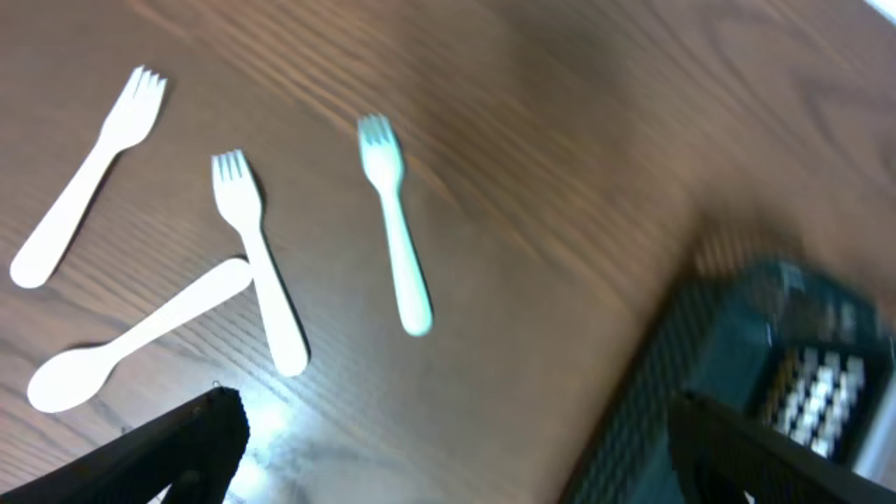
fingers to the white fork seen at <129, 119> how far
Measure in m. Round it.
about 0.33 m

fingers to the white handle seen at <38, 256> how far
Measure in m. Round it.
about 0.34 m

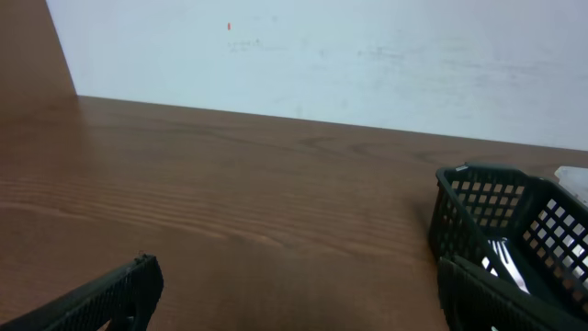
fingers to the black basket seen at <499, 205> how far
Measure in m. Round it.
about 0.33 m

